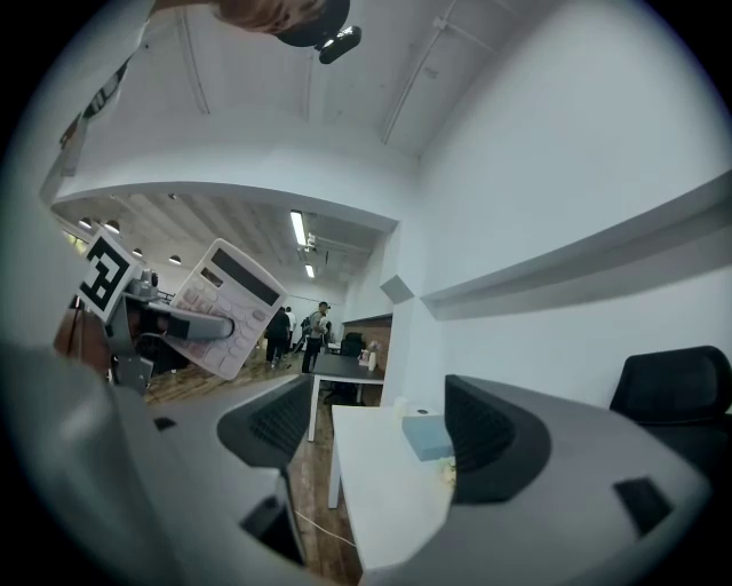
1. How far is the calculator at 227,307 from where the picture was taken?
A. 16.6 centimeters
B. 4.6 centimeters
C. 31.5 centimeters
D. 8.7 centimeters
A. 16.6 centimeters
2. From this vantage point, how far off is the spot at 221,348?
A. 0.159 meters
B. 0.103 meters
A. 0.159 meters
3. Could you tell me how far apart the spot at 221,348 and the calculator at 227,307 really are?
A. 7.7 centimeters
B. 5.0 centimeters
B. 5.0 centimeters
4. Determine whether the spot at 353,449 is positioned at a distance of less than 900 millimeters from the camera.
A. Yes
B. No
A. Yes
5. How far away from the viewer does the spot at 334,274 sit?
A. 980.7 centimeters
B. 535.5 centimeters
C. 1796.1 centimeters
B. 535.5 centimeters
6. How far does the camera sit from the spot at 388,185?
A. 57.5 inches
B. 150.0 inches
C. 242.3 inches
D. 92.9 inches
A. 57.5 inches
